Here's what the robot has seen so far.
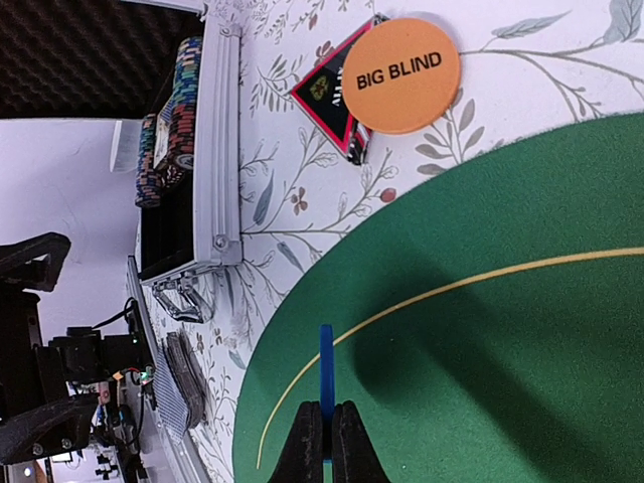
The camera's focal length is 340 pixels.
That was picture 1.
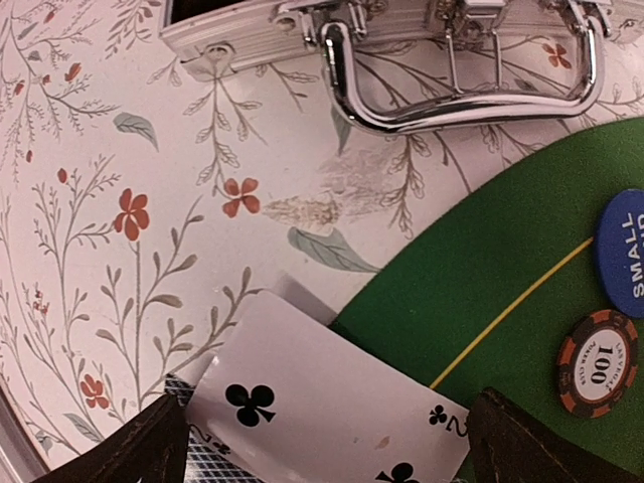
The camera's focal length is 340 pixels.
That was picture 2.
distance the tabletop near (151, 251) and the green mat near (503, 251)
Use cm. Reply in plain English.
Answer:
It comes to 12.1 centimeters.
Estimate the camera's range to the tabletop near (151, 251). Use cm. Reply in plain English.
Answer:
Roughly 11.4 centimeters.
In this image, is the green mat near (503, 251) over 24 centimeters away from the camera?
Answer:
No.
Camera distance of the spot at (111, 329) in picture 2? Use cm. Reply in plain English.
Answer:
I'd estimate 11.3 centimeters.
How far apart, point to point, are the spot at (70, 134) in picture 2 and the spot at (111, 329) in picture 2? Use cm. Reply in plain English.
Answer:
roughly 9.3 centimeters
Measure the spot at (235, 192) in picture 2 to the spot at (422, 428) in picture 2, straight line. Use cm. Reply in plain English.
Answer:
roughly 9.8 centimeters
